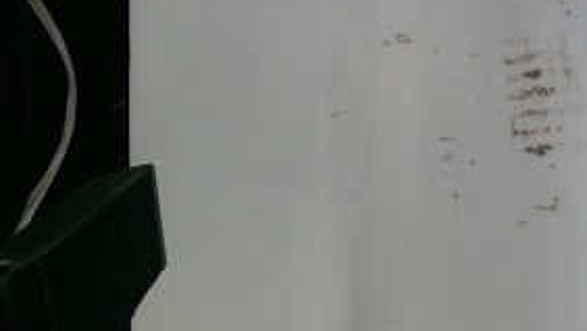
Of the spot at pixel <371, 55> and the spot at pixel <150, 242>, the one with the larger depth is the spot at pixel <371, 55>.
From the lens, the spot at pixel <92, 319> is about 7.4 cm away.
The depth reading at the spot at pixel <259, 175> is 26.5 cm.
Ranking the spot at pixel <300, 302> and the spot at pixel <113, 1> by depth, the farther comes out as the spot at pixel <113, 1>.
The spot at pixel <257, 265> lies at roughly 26.1 cm from the camera.
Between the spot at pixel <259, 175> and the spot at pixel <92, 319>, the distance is 19.2 cm.
